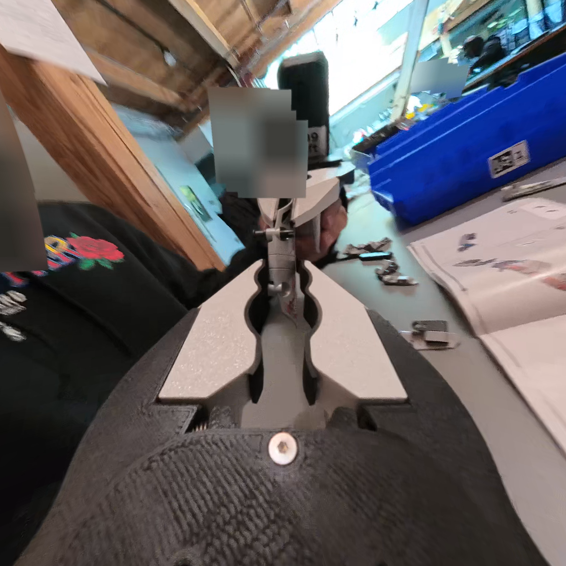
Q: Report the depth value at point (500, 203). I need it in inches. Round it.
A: About 12 inches from the camera.
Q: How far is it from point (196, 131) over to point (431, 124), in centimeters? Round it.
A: 518 centimeters
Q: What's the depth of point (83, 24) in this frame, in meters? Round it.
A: The camera is 2.50 meters from point (83, 24).
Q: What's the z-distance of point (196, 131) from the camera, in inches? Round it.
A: That's 184 inches.
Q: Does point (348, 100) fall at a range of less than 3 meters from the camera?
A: no
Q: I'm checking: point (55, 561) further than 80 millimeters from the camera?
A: no
